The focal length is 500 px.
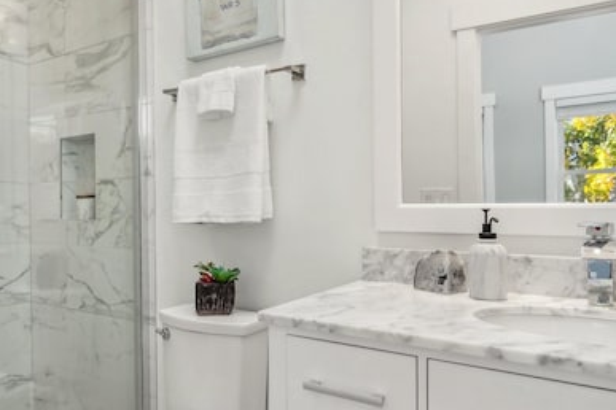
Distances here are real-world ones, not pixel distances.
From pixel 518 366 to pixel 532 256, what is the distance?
1.66 ft

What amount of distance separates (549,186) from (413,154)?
1.11 feet

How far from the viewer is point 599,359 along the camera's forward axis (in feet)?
2.45

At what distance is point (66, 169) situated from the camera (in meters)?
1.66

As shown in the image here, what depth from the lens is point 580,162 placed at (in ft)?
4.06

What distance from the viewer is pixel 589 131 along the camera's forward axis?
4.06 feet

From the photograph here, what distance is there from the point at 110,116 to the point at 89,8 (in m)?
0.39

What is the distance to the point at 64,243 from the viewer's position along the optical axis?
1.65 metres

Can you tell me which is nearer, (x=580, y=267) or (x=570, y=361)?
(x=570, y=361)

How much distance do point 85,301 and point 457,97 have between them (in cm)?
139

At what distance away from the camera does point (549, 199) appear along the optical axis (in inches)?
50.0

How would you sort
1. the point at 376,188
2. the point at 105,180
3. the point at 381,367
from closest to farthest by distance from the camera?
the point at 381,367 < the point at 376,188 < the point at 105,180

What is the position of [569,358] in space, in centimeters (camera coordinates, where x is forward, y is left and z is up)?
(76, -37, -22)

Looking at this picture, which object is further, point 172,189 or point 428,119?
point 172,189

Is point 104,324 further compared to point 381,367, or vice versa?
point 104,324

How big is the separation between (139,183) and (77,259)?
14.6 inches

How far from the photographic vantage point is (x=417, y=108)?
4.66 ft

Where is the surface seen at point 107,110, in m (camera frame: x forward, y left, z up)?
(1.78, 0.74, 0.35)

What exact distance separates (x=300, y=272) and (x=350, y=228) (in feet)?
0.74

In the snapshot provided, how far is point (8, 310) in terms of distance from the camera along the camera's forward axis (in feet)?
4.86

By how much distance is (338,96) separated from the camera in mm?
1513

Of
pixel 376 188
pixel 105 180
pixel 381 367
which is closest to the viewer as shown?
pixel 381 367

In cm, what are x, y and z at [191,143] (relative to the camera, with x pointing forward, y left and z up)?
(163, 39, 20)
